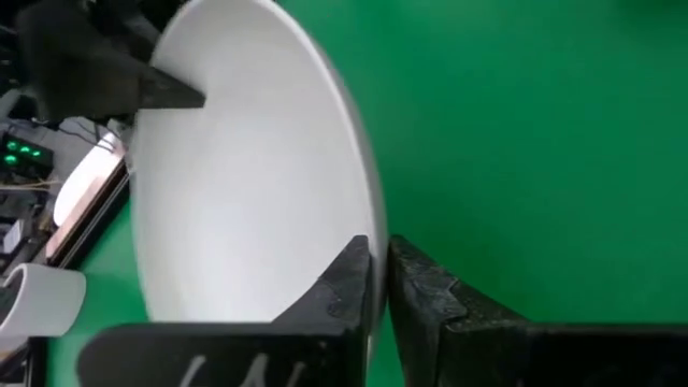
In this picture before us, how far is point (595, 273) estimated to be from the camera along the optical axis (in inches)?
7.05

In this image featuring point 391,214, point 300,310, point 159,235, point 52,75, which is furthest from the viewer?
point 391,214

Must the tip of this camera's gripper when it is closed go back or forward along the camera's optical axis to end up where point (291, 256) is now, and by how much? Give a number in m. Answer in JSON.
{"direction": "forward", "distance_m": 0.043}

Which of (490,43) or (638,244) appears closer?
(638,244)

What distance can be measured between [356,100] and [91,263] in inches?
19.58

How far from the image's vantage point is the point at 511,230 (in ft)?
0.688

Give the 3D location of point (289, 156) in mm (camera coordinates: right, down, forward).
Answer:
(-25, -18, 153)

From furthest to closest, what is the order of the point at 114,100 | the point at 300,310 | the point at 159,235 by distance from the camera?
the point at 159,235, the point at 114,100, the point at 300,310

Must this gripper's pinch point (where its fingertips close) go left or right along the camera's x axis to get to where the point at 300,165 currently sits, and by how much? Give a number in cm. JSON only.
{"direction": "left", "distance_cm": 3.0}

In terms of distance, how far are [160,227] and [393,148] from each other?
0.579 ft

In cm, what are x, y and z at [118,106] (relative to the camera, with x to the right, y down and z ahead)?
(-12.5, -4.9, 18.9)

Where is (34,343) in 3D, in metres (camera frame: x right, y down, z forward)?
(-0.467, 0.219, 0.516)

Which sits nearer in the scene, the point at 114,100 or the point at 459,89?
the point at 114,100

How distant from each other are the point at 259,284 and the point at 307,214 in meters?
0.047

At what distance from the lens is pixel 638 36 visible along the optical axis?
20.6 centimetres

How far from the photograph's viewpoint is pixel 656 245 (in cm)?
16.9

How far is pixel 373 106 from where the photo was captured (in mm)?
310

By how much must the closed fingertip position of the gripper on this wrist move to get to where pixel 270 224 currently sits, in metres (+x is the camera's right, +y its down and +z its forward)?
(-0.046, -0.006, 0.055)

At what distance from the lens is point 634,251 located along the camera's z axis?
0.173 meters

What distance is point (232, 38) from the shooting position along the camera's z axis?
0.159m

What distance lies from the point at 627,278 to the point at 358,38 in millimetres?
303

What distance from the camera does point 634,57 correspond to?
0.203m

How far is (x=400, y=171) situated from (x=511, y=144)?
0.080 meters

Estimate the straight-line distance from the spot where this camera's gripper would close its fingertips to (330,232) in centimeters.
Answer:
3.0

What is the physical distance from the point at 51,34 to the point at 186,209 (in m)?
0.101

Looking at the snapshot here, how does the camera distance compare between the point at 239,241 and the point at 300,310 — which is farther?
the point at 239,241

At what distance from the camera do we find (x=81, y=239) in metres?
0.559
